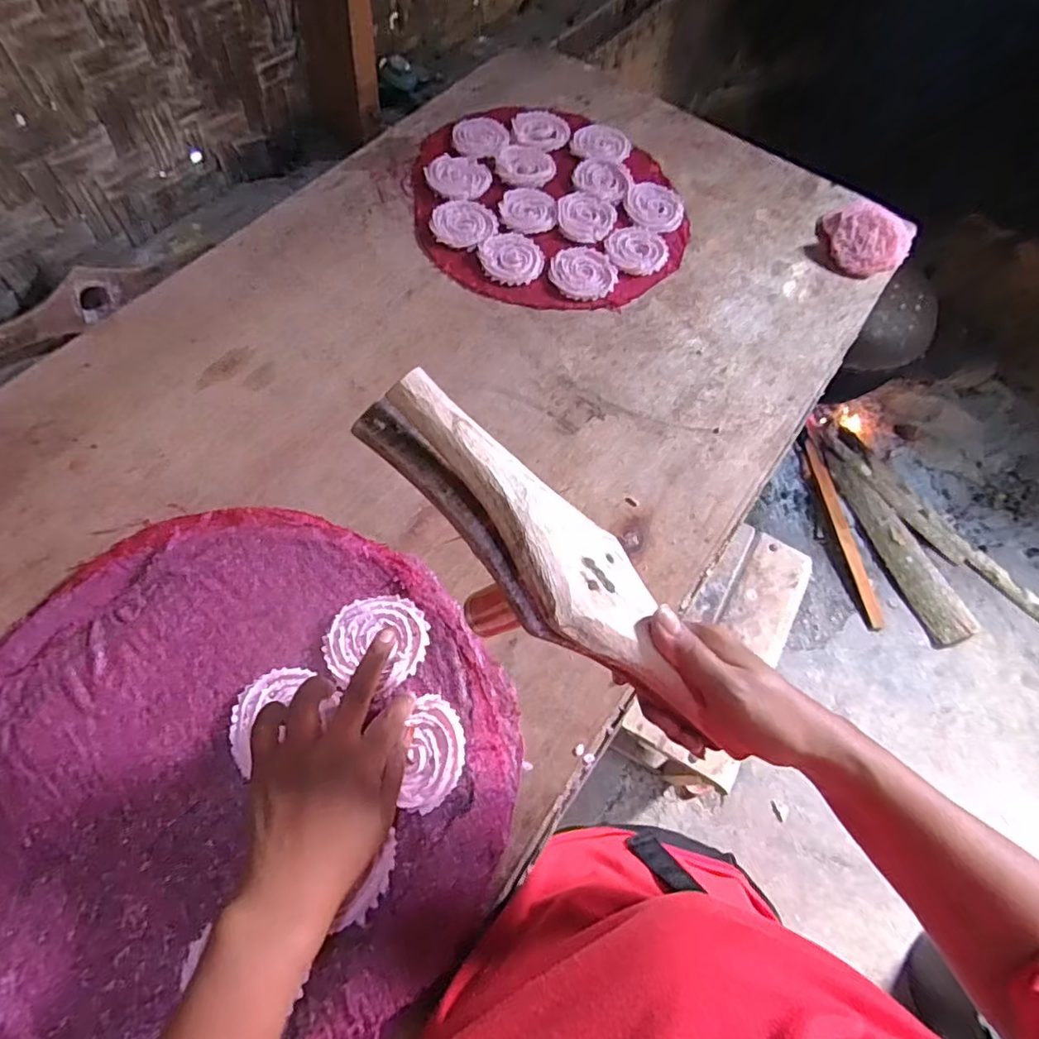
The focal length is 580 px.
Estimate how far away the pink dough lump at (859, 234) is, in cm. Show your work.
Edge pixels: (814, 233), (916, 233)
True size ≈ 12.5 cm
Size in the image = 916 - 814 = 102 px
Depth = focal length · true size / size in the image = 580 · 12.5 / 102 = 71.1 cm
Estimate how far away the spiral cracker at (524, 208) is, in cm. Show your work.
Edge pixels: (499, 211), (556, 211)
True size ≈ 7.0 cm
Size in the image = 556 - 499 = 57 px
Depth = focal length · true size / size in the image = 580 · 7.0 / 57 = 71.2 cm
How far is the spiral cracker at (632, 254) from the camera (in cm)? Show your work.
Edge pixels: (604, 250), (668, 250)
True size ≈ 7.7 cm
Size in the image = 668 - 604 = 64 px
Depth = focal length · true size / size in the image = 580 · 7.7 / 64 = 69.8 cm
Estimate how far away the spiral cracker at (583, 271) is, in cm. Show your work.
Edge pixels: (547, 274), (618, 274)
True size ≈ 8.2 cm
Size in the image = 618 - 547 = 71 px
Depth = focal length · true size / size in the image = 580 · 8.2 / 71 = 67.0 cm
